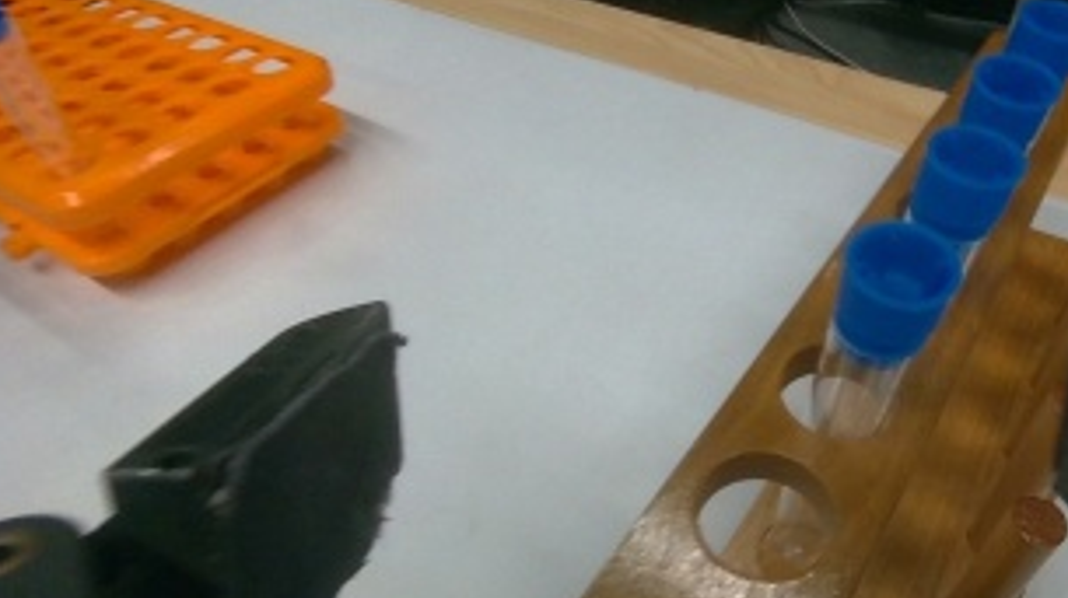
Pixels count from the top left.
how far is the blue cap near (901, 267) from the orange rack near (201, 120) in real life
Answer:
About 28.5 cm, straight-line.
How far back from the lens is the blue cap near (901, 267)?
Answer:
Close to 11.1 cm.
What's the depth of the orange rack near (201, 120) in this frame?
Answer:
About 29.3 cm from the camera.
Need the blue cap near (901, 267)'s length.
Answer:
2.1 cm end to end.
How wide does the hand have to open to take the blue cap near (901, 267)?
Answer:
Maybe 1.4 cm.
